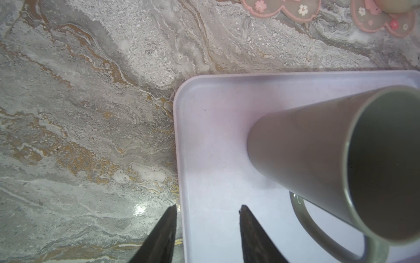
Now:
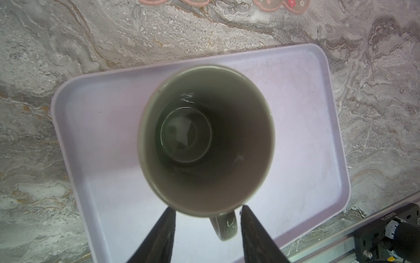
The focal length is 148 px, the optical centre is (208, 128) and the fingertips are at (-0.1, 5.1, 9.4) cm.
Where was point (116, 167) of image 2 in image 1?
[210, 165]
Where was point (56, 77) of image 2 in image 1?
[175, 73]
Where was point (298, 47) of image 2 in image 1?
[397, 73]
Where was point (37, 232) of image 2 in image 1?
[138, 209]
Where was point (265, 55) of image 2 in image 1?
[361, 77]
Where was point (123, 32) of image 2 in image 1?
[233, 40]
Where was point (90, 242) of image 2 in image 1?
[184, 232]
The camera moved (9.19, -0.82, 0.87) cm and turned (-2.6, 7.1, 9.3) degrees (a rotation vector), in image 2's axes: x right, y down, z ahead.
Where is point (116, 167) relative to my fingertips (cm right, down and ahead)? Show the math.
Match in image 1: (210, 165)
Lens distortion: small
Corrected for the turn = (210, 165) rotated by (2.6, -7.1, -9.3) degrees = (197, 159)
Disparity in x = 197 - 116 = 81 px
Pixels from centre = 197 - 208 = -11 px
Depth = (focal length * move right - pixels from centre * move ahead) / disparity = (148 * 9.19 - (-11) * 0.87) / 81 = (1360.12 - (-9.57)) / 81 = 1369.69 / 81 = 16.9 cm
Right of the camera ≈ -10.6 cm
Down from the camera ≈ 4.2 cm
From the fingertips = (right, down, depth) - fingertips = (-10.6, 4.2, 16.9) - (-0.1, 5.1, 9.4) = (-10.5, -0.9, 7.5) cm
Would closing now pinch that exact spot? no
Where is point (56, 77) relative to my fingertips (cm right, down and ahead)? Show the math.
Match in image 1: (175, 73)
Lens distortion: small
Corrected for the turn = (175, 73) rotated by (2.6, -7.1, -9.3) degrees = (145, 71)
Disparity in x = 145 - 56 = 89 px
Pixels from centre = 145 - 208 = -63 px
Depth = (focal length * move right - pixels from centre * move ahead) / disparity = (148 * 9.19 - (-63) * 0.87) / 89 = (1360.12 - (-54.81)) / 89 = 1414.93 / 89 = 15.9 cm
Right of the camera ≈ -16.4 cm
Down from the camera ≈ -5.2 cm
From the fingertips = (right, down, depth) - fingertips = (-16.4, -5.2, 15.9) - (-0.1, 5.1, 9.4) = (-16.3, -10.3, 6.5) cm
Would closing now pinch that exact spot? no
